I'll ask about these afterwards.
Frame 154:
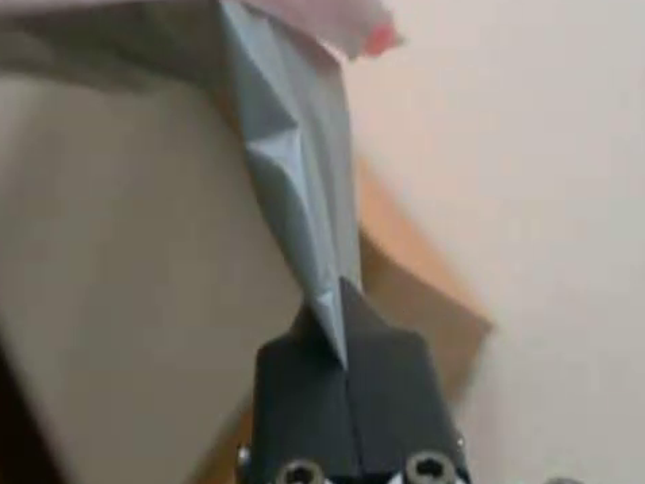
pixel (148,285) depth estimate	11.9 inches
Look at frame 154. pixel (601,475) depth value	20.8 inches
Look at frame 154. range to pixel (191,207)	11.6 inches
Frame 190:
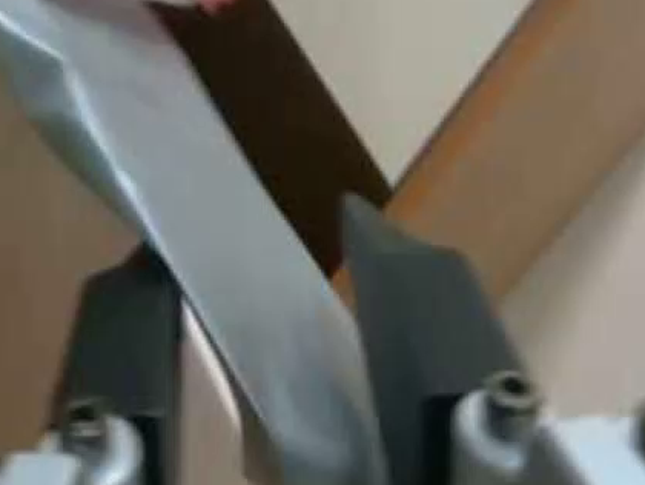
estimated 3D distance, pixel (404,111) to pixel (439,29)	1.5 inches
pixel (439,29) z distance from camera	15.8 inches
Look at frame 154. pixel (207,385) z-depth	11.2 inches
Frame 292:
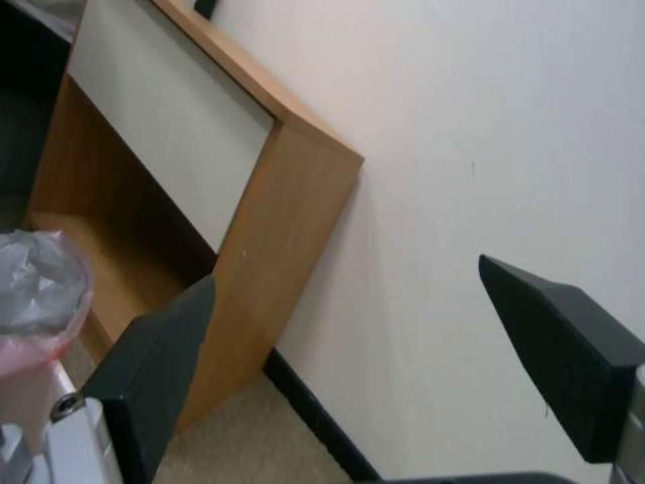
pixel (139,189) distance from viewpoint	29.0 inches
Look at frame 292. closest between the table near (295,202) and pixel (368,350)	the table near (295,202)
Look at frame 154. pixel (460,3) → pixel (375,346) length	20.7 inches
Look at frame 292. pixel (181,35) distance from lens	16.4 inches
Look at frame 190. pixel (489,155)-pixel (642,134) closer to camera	pixel (489,155)
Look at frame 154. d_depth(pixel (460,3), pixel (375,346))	18.9 inches
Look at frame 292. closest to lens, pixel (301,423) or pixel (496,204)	pixel (496,204)
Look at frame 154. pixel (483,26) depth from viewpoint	23.7 inches
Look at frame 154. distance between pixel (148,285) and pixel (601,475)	15.6 inches
